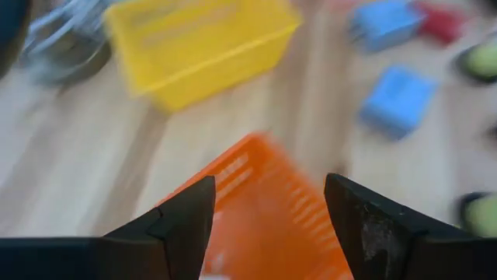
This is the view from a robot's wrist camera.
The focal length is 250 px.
### Along the approach axis, how far is the red block near <444, 22> ahead of the jaws? Write numbers in words.
two hundred three millimetres

### Relative to the gripper, how far over to the left or right is the red block near <444, 22>? Write numbers in words.
two hundred millimetres to the right

### Going by the picture from the wrist, should the gripper shift up or shift down to point at the red block near <444, 22>?
up

